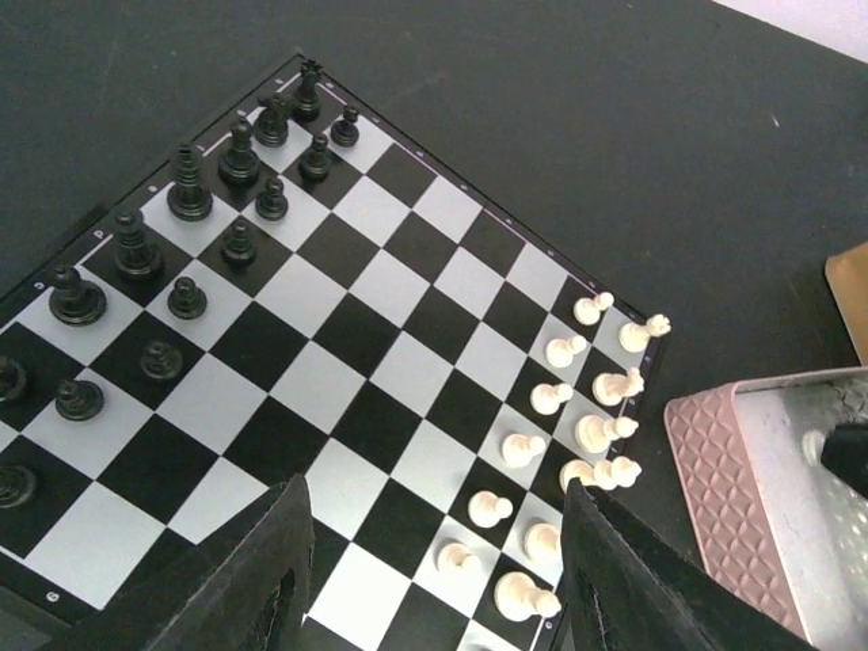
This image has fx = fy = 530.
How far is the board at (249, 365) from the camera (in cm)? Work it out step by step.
True size ≈ 25.1 cm
Opposite edges: (27, 281), (558, 483)
Apparent size = √((558 - 27)² + (483 - 281)²) = 568 px
Depth = focal length × true size / apparent size = 530 × 25.1 / 568 = 23.4 cm
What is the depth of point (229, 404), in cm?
22.3
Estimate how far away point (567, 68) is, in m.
0.410
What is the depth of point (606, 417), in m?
0.291
